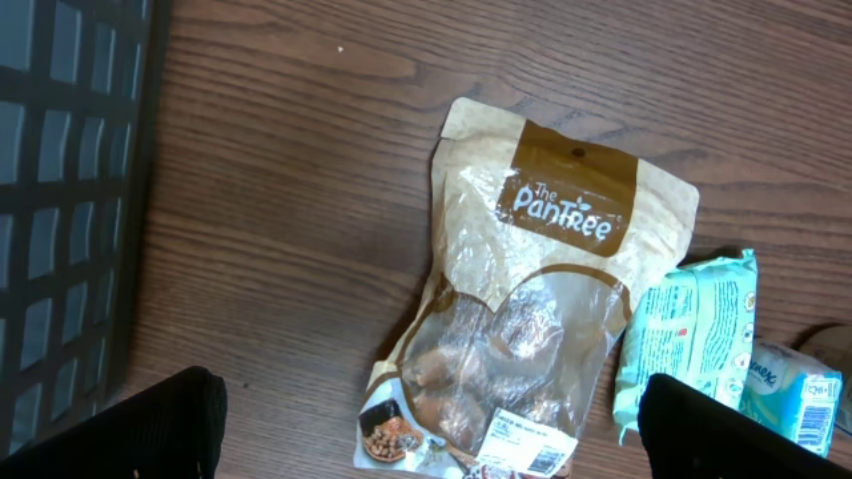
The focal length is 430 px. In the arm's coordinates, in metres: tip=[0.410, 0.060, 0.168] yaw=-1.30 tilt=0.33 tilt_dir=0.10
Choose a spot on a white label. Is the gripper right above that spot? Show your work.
White label: pixel (527, 447)
Spot straight below the gripper: (409, 258)
Error right in the image ≈ 0.069 m
Error up in the image ≈ -0.104 m
Image right, in the arm's axes = (cos(yaw), sin(yaw)) = (cos(-1.30), sin(-1.30)) = (0.267, -0.964)
Image up, in the arm's axes = (-sin(yaw), cos(yaw)) = (0.964, 0.267)
Move = error right · image right + error up · image up = 0.069 · (0.267, -0.964) + (-0.104) · (0.964, 0.267) = (-0.082, -0.094) m
Goal = tip + move = (0.410, 0.060) + (-0.082, -0.094) = (0.328, -0.034) m
Length of the move = √((-0.082)² + (-0.094)²) = 0.125 m
Lined up (within 0.02 m)? 0.125 ≥ 0.02, so no
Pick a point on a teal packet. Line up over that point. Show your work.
Teal packet: pixel (690, 327)
Spot straight below the gripper: (409, 258)
Error right in the image ≈ 0.165 m
Error up in the image ≈ -0.037 m
Image right, in the arm's axes = (cos(yaw), sin(yaw)) = (cos(-1.30), sin(-1.30)) = (0.267, -0.964)
Image up, in the arm's axes = (-sin(yaw), cos(yaw)) = (0.964, 0.267)
Move = error right · image right + error up · image up = 0.165 · (0.267, -0.964) + (-0.037) · (0.964, 0.267) = (0.008, -0.169) m
Goal = tip + move = (0.410, 0.060) + (0.008, -0.169) = (0.418, -0.109) m
Length of the move = √(0.008² + (-0.169)²) = 0.169 m
Lined up already (within 0.02 m)? 0.169 ≥ 0.02, so no
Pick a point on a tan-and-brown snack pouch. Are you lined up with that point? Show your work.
Tan-and-brown snack pouch: pixel (563, 218)
Spot straight below the gripper: (409, 258)
Error right in the image ≈ 0.082 m
Error up in the image ≈ 0.028 m
Image right, in the arm's axes = (cos(yaw), sin(yaw)) = (cos(-1.30), sin(-1.30)) = (0.267, -0.964)
Image up, in the arm's axes = (-sin(yaw), cos(yaw)) = (0.964, 0.267)
Move = error right · image right + error up · image up = 0.082 · (0.267, -0.964) + 0.028 · (0.964, 0.267) = (0.049, -0.072) m
Goal = tip + move = (0.410, 0.060) + (0.049, -0.072) = (0.459, -0.012) m
Length of the move = √(0.049² + (-0.072)²) = 0.087 m
Lined up (within 0.02 m)? 0.087 ≥ 0.02, so no
